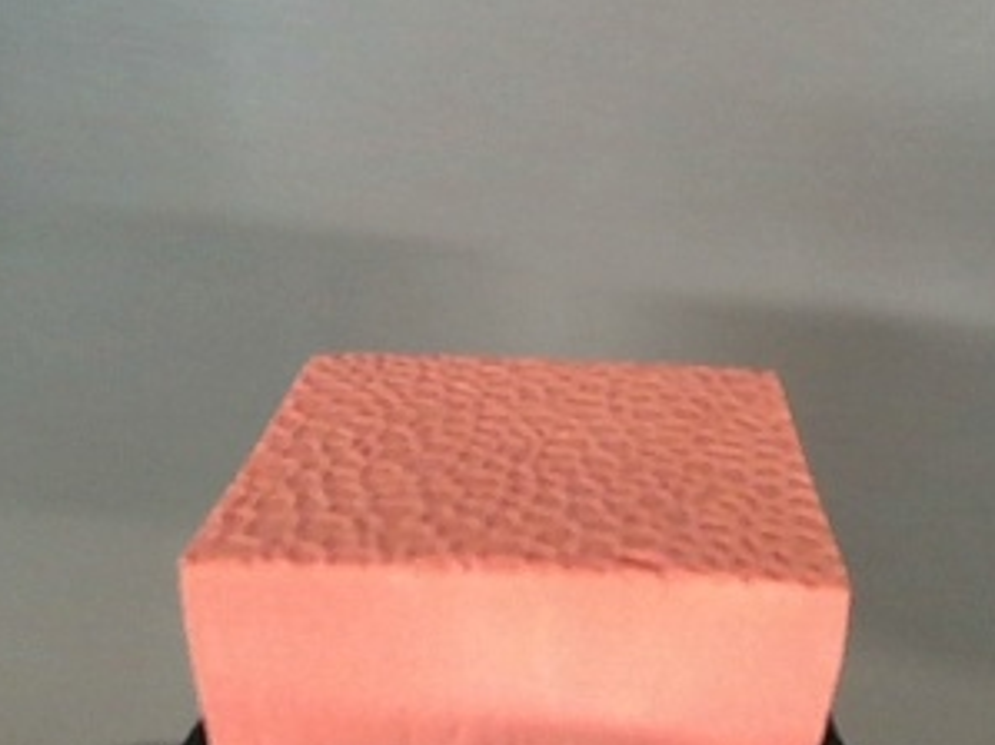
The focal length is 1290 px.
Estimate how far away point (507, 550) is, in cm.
11.5
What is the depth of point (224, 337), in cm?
28.3
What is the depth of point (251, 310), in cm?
28.1
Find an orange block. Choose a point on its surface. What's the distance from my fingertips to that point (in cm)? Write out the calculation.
Where the fingertips would meet: at (531, 734), depth ≈ 16.4 cm
Orange block: at (517, 606), depth ≈ 11.3 cm
Forward = object depth - fingertip depth = 11.3 - 16.4 = -5.1 cm
Right of the fingertips ≈ 0.2 cm
Down from the fingertips ≈ -3.1 cm
Straight-line distance = √(forward² + right² + down²) = √((-5.1)² + 0.2² + (-3.1)²) = 6.0 cm
